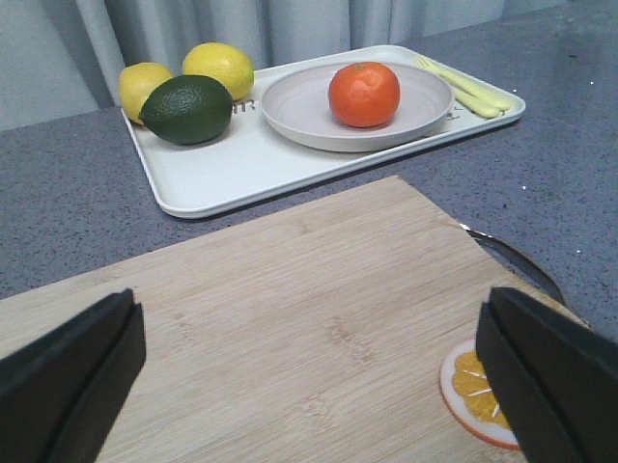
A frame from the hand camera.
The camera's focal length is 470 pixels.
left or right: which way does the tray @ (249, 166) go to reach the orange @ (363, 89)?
right
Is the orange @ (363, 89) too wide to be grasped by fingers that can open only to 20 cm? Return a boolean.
false
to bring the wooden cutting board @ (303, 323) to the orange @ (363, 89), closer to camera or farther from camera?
farther
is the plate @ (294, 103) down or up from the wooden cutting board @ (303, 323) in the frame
up
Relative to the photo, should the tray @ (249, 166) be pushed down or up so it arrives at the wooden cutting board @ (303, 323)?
down
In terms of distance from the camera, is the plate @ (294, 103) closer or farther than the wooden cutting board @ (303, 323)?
farther
